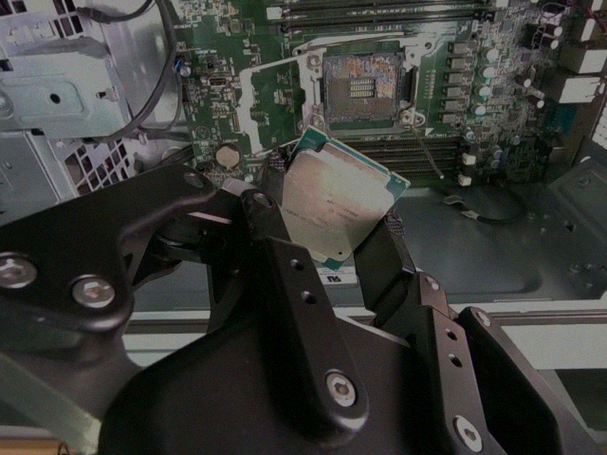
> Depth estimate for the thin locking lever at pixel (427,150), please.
0.312 m or so.
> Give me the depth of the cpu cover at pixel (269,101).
It's 0.298 m away.
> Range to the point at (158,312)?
I'd say 0.225 m.
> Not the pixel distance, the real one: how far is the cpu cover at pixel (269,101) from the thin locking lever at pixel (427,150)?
~0.136 m
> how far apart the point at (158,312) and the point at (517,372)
Looks like 0.194 m.
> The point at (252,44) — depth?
Maybe 0.274 m.
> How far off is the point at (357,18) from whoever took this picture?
0.260 m from the camera.
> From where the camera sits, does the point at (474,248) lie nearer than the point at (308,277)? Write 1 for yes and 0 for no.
0
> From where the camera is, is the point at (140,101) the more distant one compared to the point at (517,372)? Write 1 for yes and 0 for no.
1
